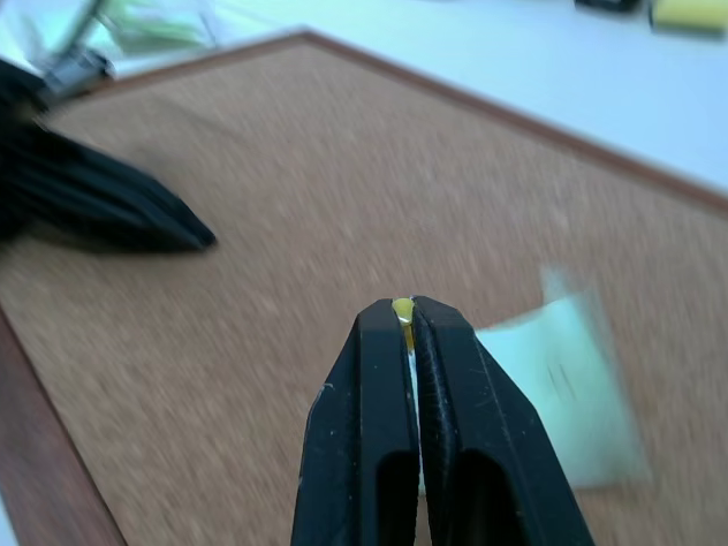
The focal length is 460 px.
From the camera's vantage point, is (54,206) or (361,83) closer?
(54,206)

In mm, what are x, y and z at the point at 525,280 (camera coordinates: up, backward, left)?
(-3, -177, -63)

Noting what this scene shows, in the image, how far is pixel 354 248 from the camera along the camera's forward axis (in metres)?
0.186

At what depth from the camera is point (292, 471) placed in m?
0.121

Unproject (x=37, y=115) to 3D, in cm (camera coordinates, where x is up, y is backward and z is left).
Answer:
(6.3, -17.5, 13.0)

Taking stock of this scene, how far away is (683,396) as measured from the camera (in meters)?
0.141

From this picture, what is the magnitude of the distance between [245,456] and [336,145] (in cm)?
17.2

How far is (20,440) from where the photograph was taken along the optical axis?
0.410 ft

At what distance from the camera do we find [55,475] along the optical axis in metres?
0.118

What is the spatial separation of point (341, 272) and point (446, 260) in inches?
1.68

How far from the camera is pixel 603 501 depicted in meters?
0.118

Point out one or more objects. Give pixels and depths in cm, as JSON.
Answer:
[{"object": "yellow pushpin", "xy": [402, 309], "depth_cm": 9.3}]

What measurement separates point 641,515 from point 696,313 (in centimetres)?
8.7

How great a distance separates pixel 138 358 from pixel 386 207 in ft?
0.391

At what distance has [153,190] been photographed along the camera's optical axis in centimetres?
17.6

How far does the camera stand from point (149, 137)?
244mm

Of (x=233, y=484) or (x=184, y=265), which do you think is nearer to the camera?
(x=233, y=484)

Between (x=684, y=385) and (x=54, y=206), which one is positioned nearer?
(x=684, y=385)
